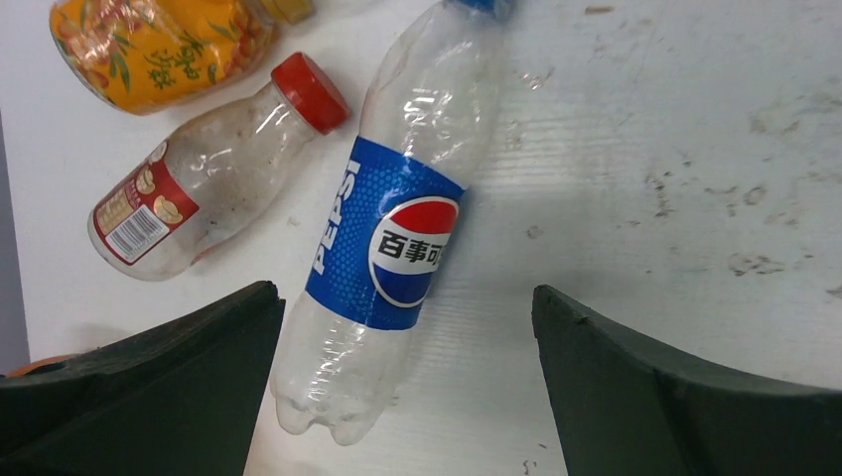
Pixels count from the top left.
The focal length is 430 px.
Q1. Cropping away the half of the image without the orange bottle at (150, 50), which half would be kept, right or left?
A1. left

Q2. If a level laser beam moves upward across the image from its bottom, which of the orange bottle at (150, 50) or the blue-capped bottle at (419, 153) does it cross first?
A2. the blue-capped bottle

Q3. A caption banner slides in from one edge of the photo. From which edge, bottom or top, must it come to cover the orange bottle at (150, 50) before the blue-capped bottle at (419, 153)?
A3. top

